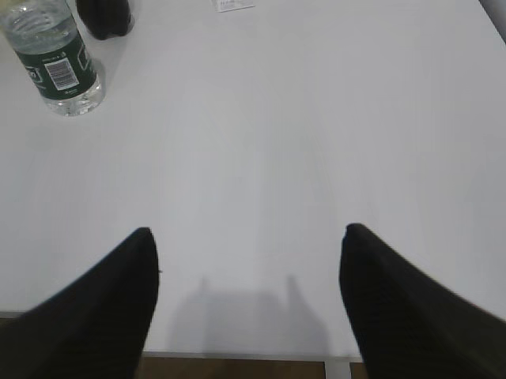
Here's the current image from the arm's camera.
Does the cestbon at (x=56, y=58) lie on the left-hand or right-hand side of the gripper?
left

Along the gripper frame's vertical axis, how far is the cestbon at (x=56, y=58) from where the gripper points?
up: 1.1 in

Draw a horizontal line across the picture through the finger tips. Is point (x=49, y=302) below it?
yes

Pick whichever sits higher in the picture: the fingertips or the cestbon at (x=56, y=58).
the cestbon at (x=56, y=58)

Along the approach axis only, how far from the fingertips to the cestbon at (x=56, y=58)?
9.7 in

